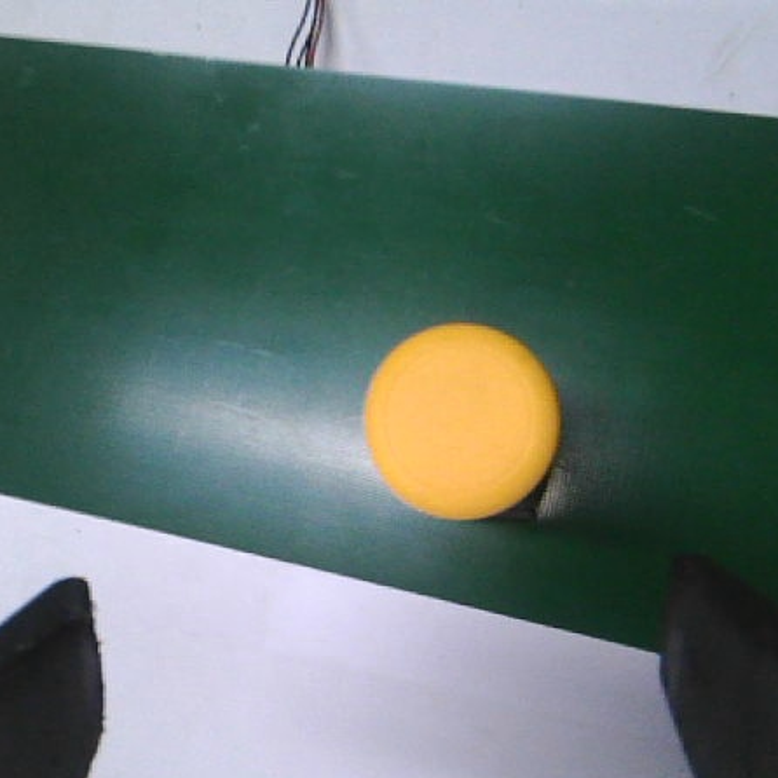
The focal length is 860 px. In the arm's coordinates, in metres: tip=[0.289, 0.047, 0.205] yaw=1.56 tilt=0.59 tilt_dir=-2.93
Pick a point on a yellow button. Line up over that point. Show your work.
Yellow button: pixel (464, 417)
Spot straight below the gripper: (457, 609)
Gap right in the picture ≈ 0.009 m
Gap up in the picture ≈ 0.035 m
Picture right, in the arm's axes = (cos(yaw), sin(yaw)) = (cos(1.56), sin(1.56)) = (0.011, 1.000)
Picture up, in the arm's axes = (-sin(yaw), cos(yaw)) = (-1.000, 0.011)
Move = gap right · picture right + gap up · picture up = 0.009 · (0.011, 1.000) + 0.035 · (-1.000, 0.011) = (-0.035, 0.009) m
Target = tip + move = (0.289, 0.047) + (-0.035, 0.009) = (0.254, 0.056) m
Distance to move = √((-0.035)² + 0.009²) = 0.036 m
Lined up before moving (within 0.02 m)? 0.036 ≥ 0.02, so no
